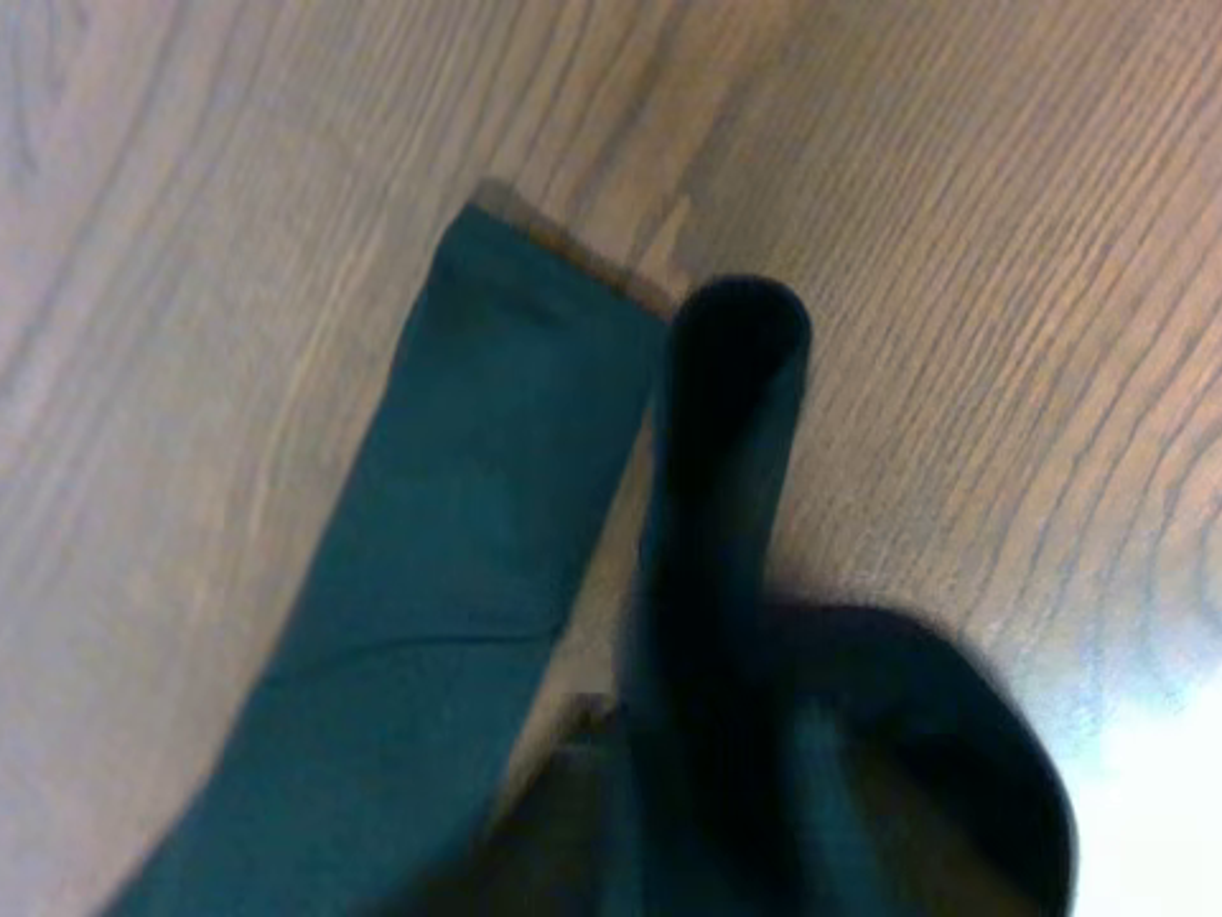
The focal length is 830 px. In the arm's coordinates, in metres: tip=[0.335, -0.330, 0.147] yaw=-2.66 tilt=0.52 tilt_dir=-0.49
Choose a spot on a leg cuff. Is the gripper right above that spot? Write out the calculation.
Leg cuff: at (472, 485)
Going straight down, the gripper lands at: (870, 572)
Offset right in the image ≈ -0.136 m
Offset up in the image ≈ 0.023 m
Image right, in the arm's axes = (cos(yaw), sin(yaw)) = (cos(-2.66), sin(-2.66)) = (-0.886, -0.463)
Image up, in the arm's axes = (-sin(yaw), cos(yaw)) = (0.463, -0.886)
Move = offset right * image right + offset up * image up = -0.136 * (-0.886, -0.463) + 0.023 * (0.463, -0.886) = (0.131, 0.043) m
Target = tip + move = (0.335, -0.330) + (0.131, 0.043) = (0.466, -0.287) m
Length of the move = sqrt(0.131^2 + 0.043^2) = 0.138 m
Lined up (within 0.02 m)? 0.138 >= 0.02, so no
